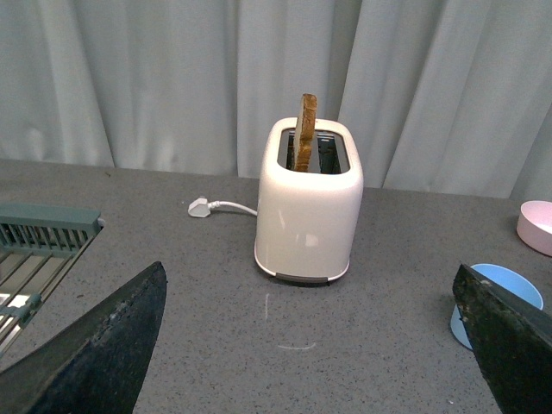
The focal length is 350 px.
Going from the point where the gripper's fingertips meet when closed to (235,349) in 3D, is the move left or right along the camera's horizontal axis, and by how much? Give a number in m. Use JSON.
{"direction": "left", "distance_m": 0.056}

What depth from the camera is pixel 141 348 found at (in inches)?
3.34

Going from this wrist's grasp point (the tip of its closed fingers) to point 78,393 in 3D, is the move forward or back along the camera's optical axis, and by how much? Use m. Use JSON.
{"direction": "back", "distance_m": 0.039}

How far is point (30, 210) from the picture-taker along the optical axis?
579 mm

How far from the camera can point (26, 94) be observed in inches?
26.23

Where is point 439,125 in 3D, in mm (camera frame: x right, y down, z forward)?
(303, -160, 634)

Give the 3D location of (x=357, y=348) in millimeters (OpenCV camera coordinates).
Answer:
(96, 160, 401)

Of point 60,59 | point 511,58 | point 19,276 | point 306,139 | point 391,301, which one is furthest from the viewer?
point 60,59

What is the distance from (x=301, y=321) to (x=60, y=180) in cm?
56.8

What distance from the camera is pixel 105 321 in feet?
0.239

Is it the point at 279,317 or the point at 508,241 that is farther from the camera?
the point at 508,241

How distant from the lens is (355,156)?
0.452 metres

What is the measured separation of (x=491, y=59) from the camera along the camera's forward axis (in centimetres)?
57.7

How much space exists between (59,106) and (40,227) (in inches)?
9.80

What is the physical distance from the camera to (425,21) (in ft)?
1.838

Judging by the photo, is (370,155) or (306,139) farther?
(370,155)

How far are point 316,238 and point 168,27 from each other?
1.476ft

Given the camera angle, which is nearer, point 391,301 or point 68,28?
point 391,301

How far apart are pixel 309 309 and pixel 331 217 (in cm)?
12.6

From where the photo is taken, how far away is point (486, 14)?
53.9 centimetres

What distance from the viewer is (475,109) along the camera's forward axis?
0.625m

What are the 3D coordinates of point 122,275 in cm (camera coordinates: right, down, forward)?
(-21.3, 8.9, 47.9)

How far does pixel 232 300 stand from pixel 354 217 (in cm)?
19.1

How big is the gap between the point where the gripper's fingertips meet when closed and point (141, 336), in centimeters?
4.8

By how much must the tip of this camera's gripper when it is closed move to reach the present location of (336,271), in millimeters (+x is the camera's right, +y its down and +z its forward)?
(73, 62, 366)

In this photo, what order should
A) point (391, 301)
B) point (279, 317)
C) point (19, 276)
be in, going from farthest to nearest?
point (19, 276), point (391, 301), point (279, 317)

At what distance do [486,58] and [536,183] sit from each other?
0.985 feet
